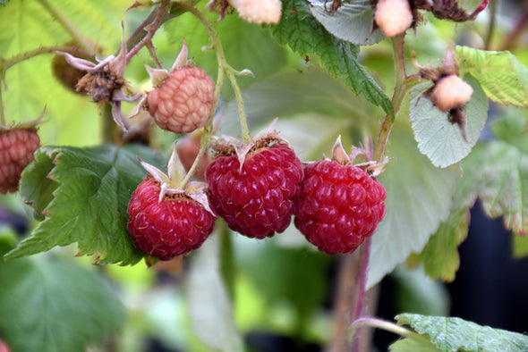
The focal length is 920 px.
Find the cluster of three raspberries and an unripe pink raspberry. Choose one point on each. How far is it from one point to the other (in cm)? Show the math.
Cluster of three raspberries: at (260, 202), depth: about 20.9 cm
Unripe pink raspberry: at (181, 96), depth: about 19.6 cm
Gap in the image plane: about 2.9 cm
Depth gap = 20.9 - 19.6 = 1.3 cm
Straight-line distance = sqrt(gap in the image plane^2 + depth gap^2) = sqrt(2.9^2 + 1.3^2) = 3.2 cm
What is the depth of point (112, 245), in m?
0.212
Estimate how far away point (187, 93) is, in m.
0.197
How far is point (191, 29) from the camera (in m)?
0.238
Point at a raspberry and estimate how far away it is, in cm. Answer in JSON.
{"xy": [339, 204], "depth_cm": 21.3}
